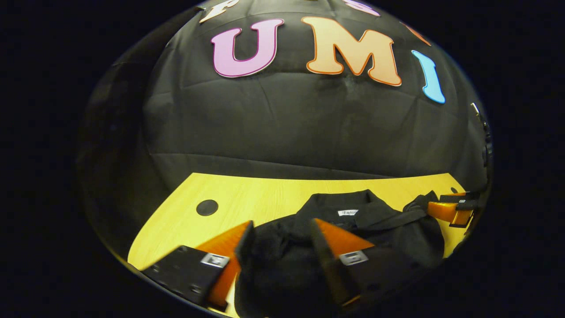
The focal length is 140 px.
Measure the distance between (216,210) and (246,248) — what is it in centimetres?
18.7

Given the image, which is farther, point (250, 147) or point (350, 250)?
point (250, 147)

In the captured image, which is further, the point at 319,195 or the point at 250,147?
the point at 250,147

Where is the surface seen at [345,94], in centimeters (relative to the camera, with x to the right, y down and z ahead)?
(19.2, -22.5, 34.7)

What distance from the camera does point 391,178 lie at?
39.4cm

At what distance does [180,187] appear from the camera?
0.303 meters

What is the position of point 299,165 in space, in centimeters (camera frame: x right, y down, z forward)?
(6.3, 2.1, 49.4)

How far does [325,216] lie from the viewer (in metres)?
0.227

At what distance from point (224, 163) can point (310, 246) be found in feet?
1.533

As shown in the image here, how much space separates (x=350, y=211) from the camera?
23.1 cm

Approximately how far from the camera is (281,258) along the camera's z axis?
15.3cm

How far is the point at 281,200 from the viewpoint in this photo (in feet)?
0.943

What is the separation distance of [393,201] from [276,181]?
31.5cm

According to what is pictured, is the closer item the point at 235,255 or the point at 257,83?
the point at 235,255

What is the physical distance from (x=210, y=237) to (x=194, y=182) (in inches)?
8.14

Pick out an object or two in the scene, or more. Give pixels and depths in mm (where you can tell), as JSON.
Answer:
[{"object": "black collared garment", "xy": [393, 240]}, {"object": "yellow table", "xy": [255, 194], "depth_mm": 306}]

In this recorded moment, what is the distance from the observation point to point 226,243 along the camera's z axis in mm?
91

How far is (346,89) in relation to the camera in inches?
13.28
